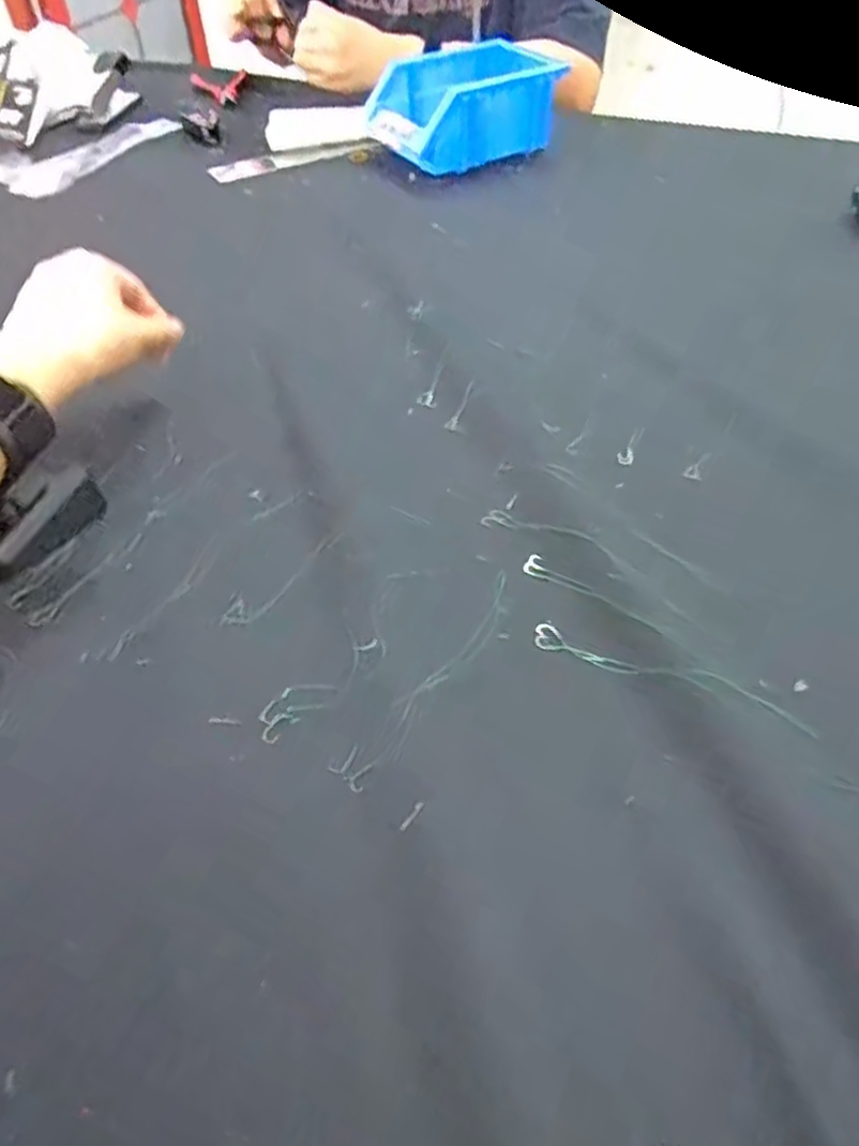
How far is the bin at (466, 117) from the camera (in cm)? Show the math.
Edges: (364, 112), (568, 68)
Real span ≈ 22.0 cm
Span in pixels = √((568 − 364)² + (112 − 68)²) = 209 px
Focal length ≈ 750 px
Distance from the camera = focal length × real span / span in pixels = 750 × 22.0 / 209 = 78.9 cm
